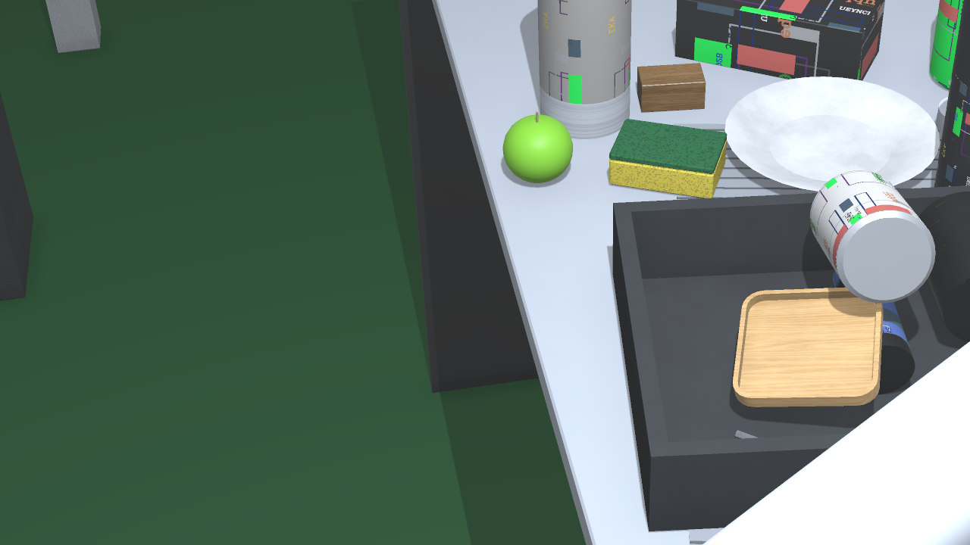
what is distance of the tray at pixel column 808, row 349 to the camera
Answer in metres.
about 1.25 m
What is the distance between the camera and the point at column 54, row 88? Answer in metres.
about 3.50 m
Looking at this photo, is the can at pixel column 871, row 237 farther from the camera than the sponge at pixel column 668, row 158? Yes or no?
no
how far away is the plate at pixel column 830, row 132 from the camera in this shot
Answer in metres.
about 1.55 m
